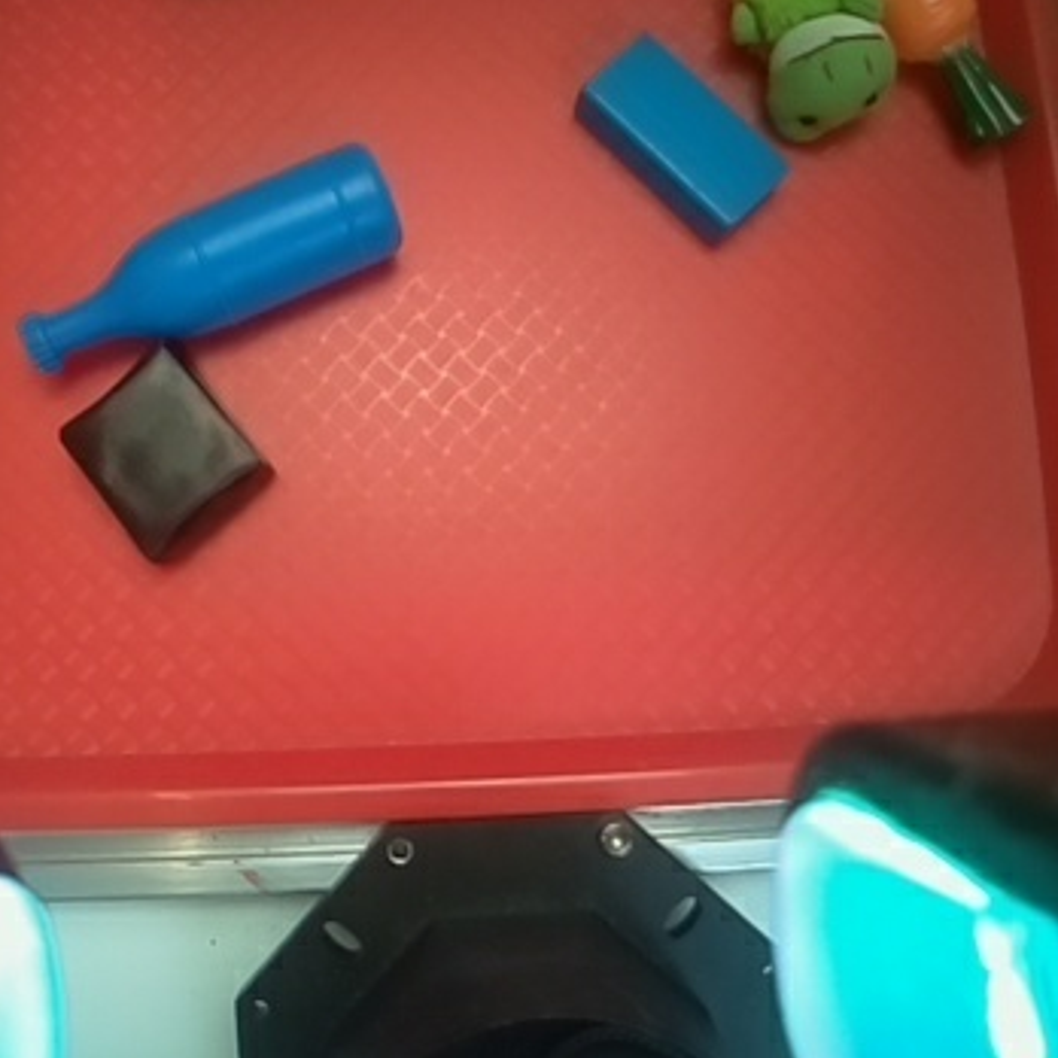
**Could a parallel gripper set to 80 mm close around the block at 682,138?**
Yes.

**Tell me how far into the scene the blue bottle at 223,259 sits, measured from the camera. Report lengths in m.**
Roughly 0.277 m.

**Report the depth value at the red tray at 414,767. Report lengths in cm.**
Around 28.1 cm.

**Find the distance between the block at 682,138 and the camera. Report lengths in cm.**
Depth: 29.4 cm.

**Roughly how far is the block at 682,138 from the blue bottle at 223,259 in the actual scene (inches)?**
About 5.5 in, straight-line.

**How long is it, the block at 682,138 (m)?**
My estimate is 0.061 m.

